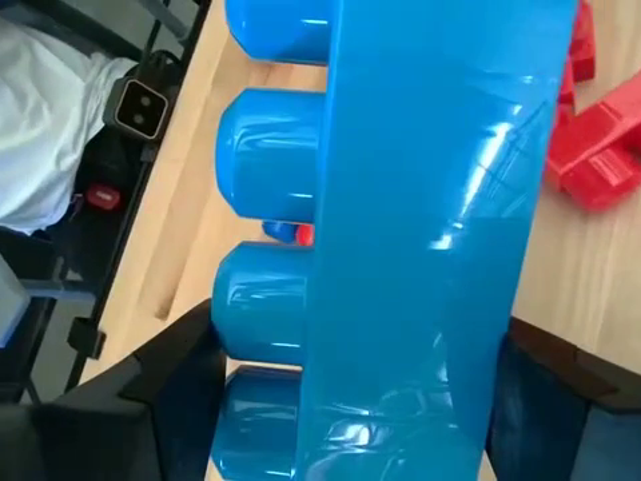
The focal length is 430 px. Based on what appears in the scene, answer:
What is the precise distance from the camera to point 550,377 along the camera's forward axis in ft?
0.23

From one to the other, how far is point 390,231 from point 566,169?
155mm

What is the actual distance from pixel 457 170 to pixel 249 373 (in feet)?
0.20

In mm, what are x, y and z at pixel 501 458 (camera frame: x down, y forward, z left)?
(42, 84, -34)

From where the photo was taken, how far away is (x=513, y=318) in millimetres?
92

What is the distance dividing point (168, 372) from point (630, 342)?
0.664 feet

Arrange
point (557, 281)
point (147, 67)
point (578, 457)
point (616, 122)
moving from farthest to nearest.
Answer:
point (147, 67), point (557, 281), point (616, 122), point (578, 457)

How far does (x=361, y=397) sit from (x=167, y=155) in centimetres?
35.9

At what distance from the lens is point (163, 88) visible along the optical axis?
42.0 cm

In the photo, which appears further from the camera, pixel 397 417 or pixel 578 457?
pixel 397 417

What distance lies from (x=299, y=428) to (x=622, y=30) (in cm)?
25.6

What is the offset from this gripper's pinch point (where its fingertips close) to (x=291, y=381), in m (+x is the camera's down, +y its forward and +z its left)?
(0.013, -0.013, 0.011)

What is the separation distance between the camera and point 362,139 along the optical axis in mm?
77

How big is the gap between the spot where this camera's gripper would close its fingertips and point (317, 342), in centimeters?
2.6

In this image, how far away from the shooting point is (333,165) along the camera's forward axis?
0.08m

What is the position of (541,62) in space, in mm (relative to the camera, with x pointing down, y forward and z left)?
(-30, 74, -37)

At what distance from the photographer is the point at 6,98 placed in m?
0.78

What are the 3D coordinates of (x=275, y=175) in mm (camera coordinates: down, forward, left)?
(-13, 84, 9)

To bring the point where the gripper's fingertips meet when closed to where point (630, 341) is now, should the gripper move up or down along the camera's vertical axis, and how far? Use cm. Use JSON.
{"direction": "down", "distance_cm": 2.5}

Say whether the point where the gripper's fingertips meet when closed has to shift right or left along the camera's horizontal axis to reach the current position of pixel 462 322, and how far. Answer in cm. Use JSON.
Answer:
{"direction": "right", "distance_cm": 2.2}

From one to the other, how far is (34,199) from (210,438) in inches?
37.85

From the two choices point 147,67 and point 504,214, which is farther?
point 147,67

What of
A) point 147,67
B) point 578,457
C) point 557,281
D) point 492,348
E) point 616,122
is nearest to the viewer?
point 578,457

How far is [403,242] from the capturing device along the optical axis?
8.1 centimetres

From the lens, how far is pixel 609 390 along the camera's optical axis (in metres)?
0.07

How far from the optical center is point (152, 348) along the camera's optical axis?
0.252 feet

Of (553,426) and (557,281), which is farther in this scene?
(557,281)
